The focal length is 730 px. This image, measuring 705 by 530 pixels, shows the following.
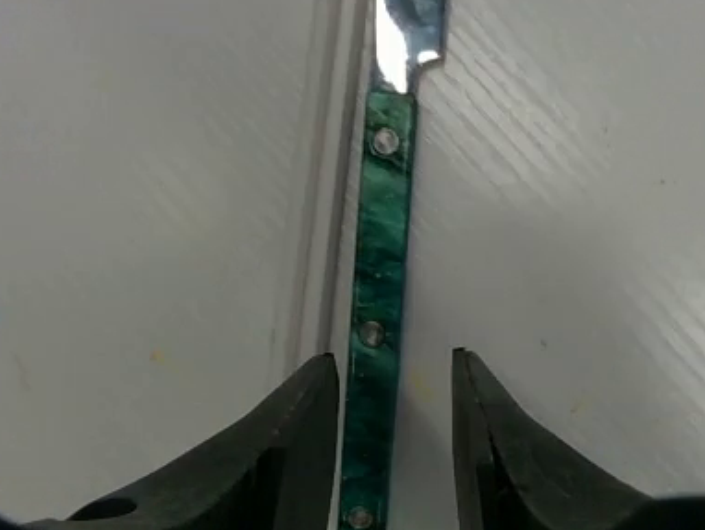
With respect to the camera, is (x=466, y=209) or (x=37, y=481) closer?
(x=466, y=209)

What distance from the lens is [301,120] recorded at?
0.610 feet

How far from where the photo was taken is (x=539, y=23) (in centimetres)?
17.2

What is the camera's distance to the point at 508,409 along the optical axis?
107mm

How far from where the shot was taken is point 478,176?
0.177 m

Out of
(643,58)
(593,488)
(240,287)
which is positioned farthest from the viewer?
(240,287)

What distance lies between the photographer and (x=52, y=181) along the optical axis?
0.202m

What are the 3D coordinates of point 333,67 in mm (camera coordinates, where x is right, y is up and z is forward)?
(-5, 49, 183)

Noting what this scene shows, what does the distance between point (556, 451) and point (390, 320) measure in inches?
3.56

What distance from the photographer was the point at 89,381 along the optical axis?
0.665 ft

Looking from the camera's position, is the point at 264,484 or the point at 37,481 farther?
the point at 37,481

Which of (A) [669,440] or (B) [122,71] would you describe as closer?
(A) [669,440]

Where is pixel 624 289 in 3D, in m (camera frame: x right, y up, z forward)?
(0.066, -0.006, 0.171)

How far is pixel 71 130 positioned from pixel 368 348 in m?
0.098

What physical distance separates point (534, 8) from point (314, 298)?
8.9cm

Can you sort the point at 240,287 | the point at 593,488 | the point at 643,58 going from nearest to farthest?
the point at 593,488, the point at 643,58, the point at 240,287

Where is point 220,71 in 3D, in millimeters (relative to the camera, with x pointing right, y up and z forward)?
(-33, 49, 190)

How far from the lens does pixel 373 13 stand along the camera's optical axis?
180 millimetres

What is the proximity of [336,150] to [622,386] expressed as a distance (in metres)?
0.092

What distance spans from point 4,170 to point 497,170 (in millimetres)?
132

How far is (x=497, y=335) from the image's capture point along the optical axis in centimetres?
17.8

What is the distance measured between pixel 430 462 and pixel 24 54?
0.151 m

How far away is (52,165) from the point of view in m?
0.201
